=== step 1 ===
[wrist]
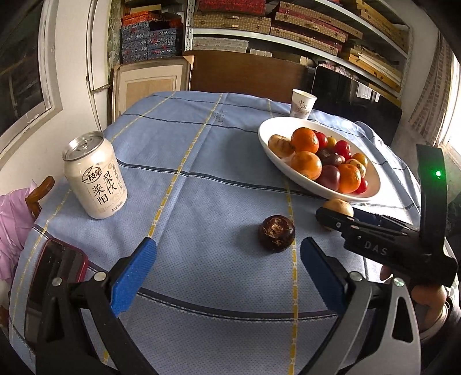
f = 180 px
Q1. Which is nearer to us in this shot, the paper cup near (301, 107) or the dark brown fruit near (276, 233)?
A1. the dark brown fruit

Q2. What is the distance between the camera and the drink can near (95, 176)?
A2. 0.138 m

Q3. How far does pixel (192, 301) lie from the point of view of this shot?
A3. 0.133 m

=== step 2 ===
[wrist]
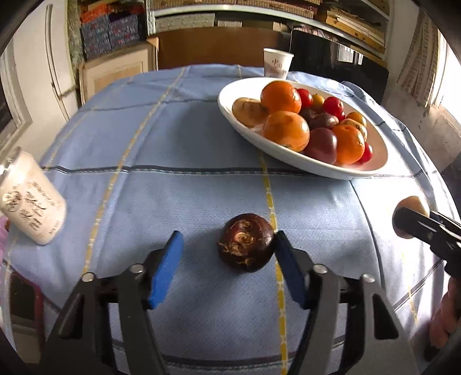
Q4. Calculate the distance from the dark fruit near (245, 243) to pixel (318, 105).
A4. 0.233 m

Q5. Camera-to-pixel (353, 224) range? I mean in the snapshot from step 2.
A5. 0.139 m

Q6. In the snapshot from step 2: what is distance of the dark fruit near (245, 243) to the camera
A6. 0.108 m

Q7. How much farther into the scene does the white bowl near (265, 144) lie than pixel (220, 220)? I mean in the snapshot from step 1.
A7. 0.055 m

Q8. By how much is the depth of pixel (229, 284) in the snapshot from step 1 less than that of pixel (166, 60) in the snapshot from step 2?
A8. 0.750 m

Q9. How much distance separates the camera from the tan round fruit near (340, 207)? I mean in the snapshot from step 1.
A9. 0.178 m

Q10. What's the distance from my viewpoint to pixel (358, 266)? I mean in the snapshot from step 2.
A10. 0.113 m

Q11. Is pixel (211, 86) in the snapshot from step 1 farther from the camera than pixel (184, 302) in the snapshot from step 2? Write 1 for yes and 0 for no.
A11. 1

